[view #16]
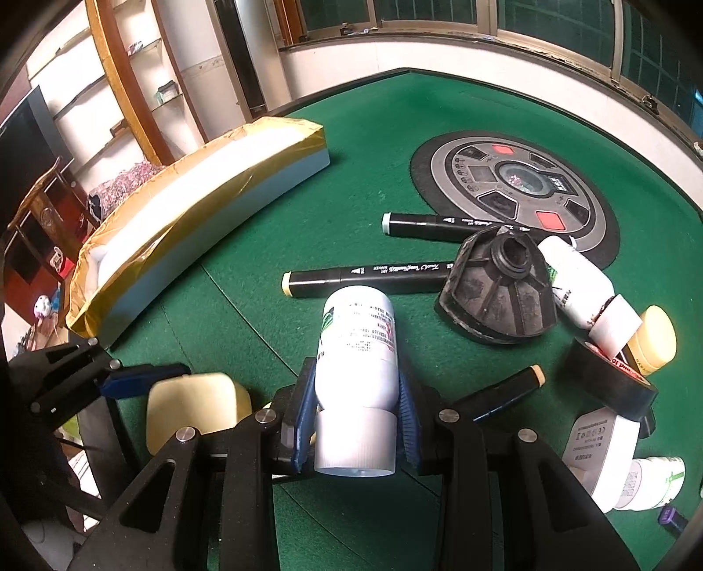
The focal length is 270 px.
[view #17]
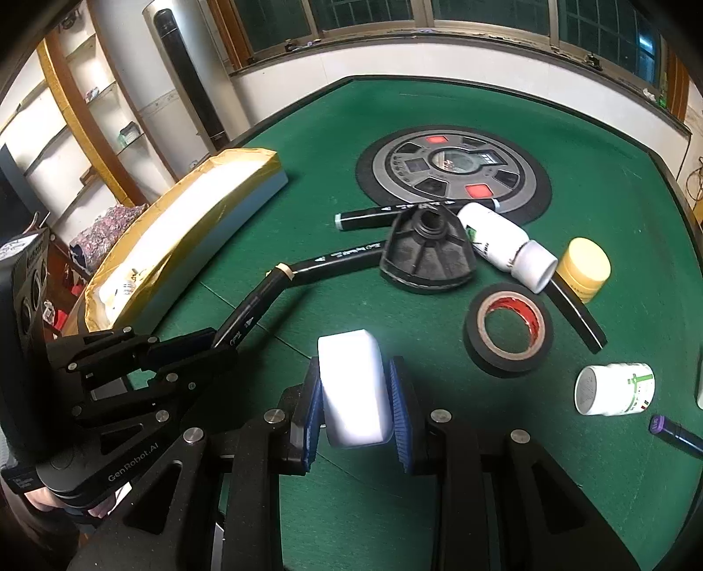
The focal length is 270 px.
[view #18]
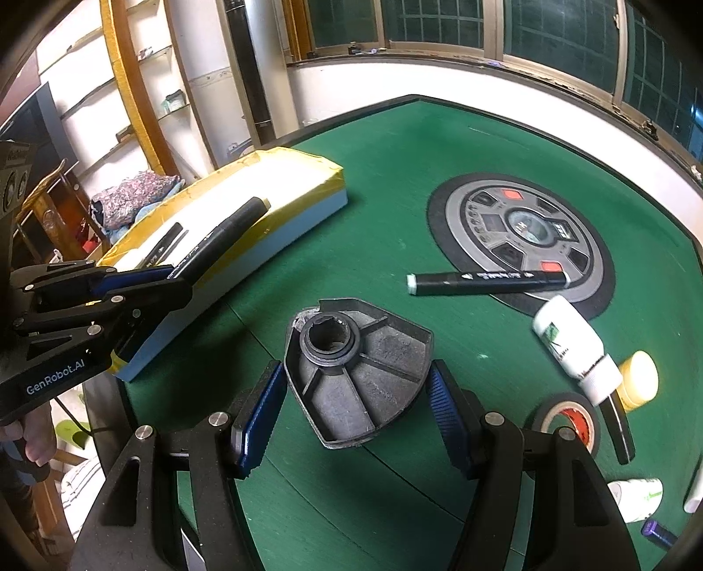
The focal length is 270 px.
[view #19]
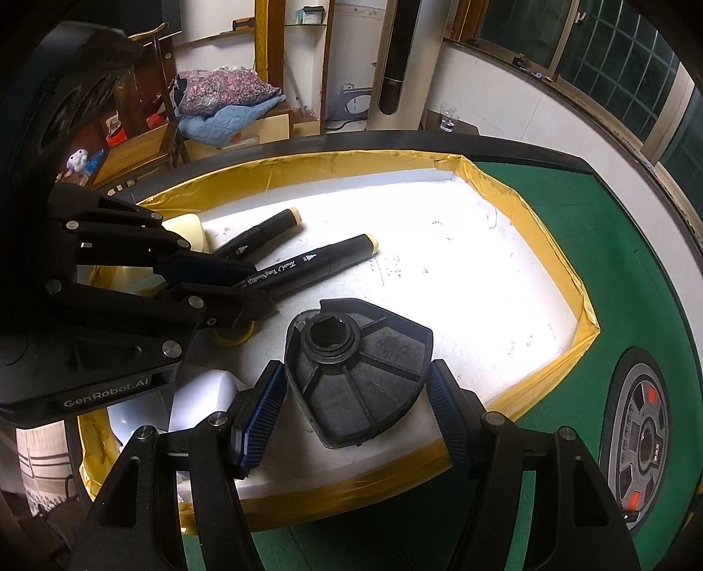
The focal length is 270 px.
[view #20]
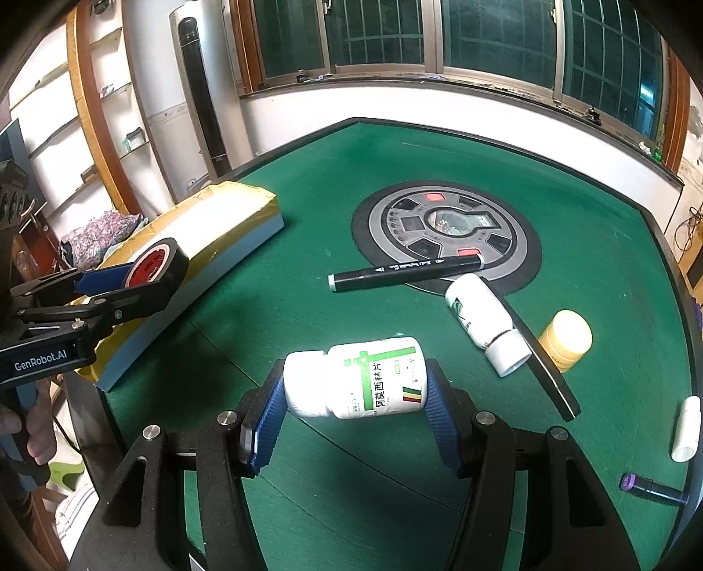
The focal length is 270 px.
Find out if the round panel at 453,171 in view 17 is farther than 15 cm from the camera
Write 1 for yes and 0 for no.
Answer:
1
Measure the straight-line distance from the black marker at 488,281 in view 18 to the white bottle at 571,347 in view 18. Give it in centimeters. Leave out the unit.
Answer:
7.9
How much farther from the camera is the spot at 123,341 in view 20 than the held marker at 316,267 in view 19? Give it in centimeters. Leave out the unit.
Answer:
3.5
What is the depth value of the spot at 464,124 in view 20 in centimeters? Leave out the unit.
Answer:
94.3
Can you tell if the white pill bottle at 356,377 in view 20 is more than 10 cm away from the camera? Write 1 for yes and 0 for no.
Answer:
0
